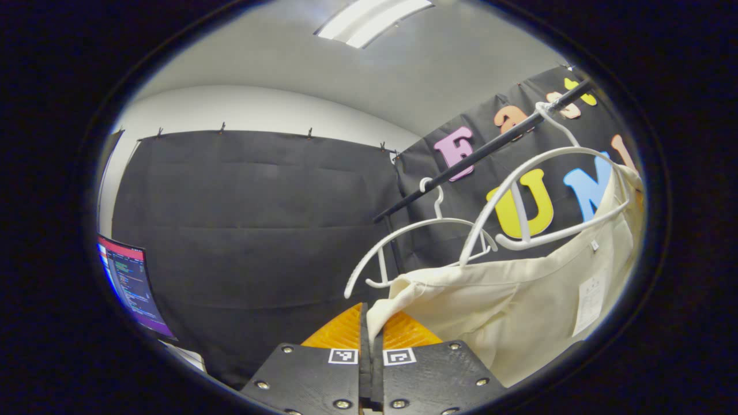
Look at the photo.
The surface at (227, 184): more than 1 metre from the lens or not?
no
